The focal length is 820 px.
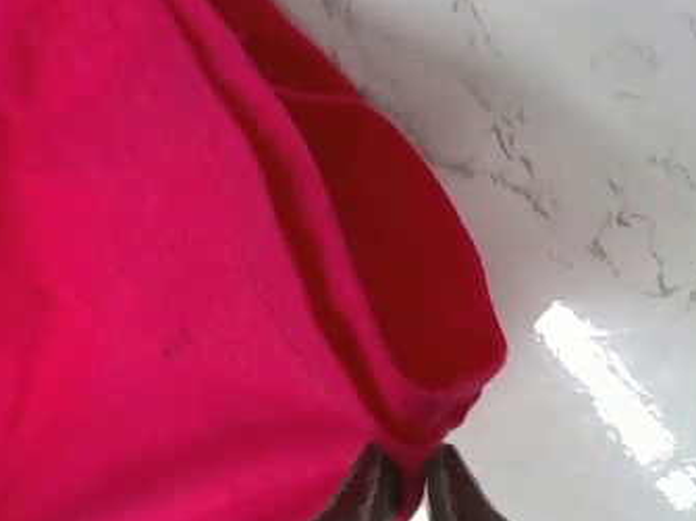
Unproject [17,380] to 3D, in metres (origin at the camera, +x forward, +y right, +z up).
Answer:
(0.252, -0.099, -0.037)

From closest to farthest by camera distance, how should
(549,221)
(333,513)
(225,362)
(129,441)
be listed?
(333,513), (549,221), (225,362), (129,441)

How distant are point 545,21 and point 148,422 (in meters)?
0.153

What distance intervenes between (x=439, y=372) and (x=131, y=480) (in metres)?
0.113

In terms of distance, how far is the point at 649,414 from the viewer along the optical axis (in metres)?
0.177

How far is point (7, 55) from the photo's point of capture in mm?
214

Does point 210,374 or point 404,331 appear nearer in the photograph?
point 404,331

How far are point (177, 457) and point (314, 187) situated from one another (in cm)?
9.7

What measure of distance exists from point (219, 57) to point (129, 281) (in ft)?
0.229

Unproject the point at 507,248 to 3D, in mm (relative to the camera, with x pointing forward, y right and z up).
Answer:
(181, 36, 3)

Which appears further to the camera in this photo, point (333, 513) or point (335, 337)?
point (335, 337)

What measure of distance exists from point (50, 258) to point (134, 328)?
31 millimetres

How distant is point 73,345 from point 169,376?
0.034m

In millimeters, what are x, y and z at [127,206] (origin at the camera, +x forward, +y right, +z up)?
(216, -56, 13)

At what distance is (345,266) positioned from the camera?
18.3 centimetres

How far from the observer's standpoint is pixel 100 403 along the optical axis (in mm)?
242

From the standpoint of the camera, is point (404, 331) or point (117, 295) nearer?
point (404, 331)

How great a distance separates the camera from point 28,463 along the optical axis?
26.2 cm

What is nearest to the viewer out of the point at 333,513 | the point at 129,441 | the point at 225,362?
the point at 333,513

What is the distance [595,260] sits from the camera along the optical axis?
0.173 metres

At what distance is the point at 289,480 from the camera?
8.38 inches

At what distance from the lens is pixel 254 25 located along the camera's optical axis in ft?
0.613

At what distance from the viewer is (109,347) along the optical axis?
0.235 meters
